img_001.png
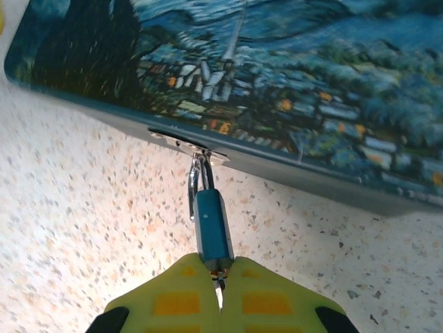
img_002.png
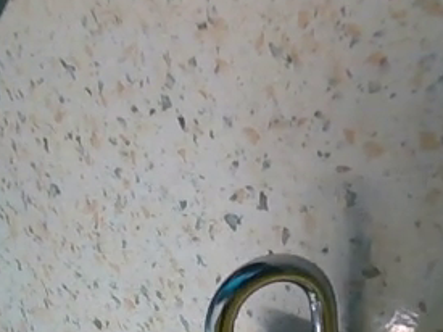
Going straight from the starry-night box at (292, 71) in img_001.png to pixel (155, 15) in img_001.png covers 5 cm.
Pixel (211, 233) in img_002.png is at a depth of 12 cm.
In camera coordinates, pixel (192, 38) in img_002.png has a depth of 12 cm.
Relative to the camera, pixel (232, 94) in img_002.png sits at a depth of 11 cm.
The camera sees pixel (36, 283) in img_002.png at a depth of 20 cm.
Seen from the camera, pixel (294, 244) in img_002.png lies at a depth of 11 cm.
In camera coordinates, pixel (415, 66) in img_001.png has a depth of 7 cm.
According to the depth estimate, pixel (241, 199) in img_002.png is 11 cm from the camera.
